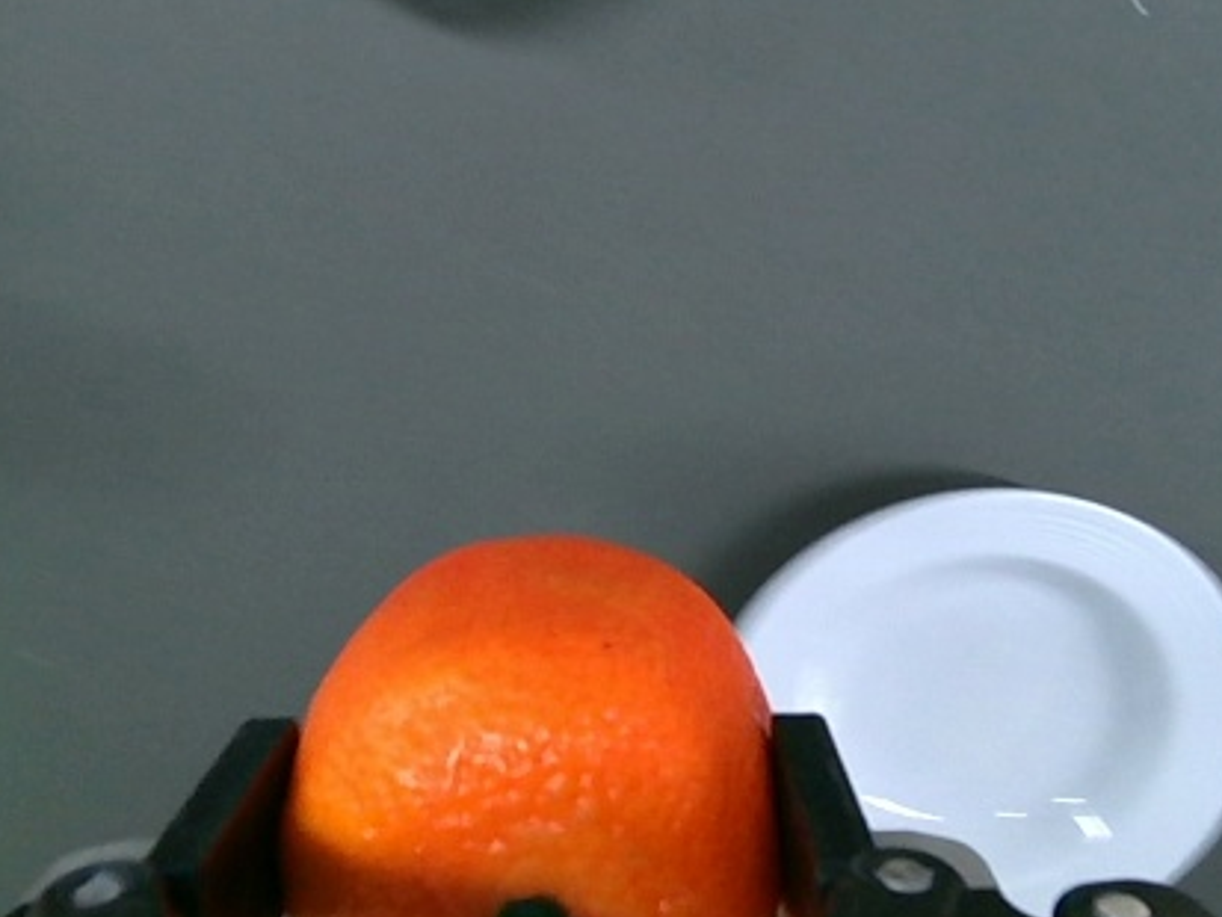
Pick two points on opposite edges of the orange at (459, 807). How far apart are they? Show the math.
Physical size ≈ 5.8 cm
Edge pixels: (288, 807), (773, 807)
Size in pixels = 773 − 288 = 485 px
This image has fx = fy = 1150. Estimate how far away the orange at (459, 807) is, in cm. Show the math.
Depth = focal length × physical size ÷ size in pixels = 1150 × 5.8 ÷ 485 = 13.8 cm
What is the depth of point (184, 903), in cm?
11.9
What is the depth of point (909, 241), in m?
0.434
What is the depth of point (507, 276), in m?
0.441
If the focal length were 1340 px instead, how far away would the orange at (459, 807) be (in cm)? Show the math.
Depth = focal length × physical size ÷ size in pixels = 1340 × 5.8 ÷ 485 = 16.0 cm
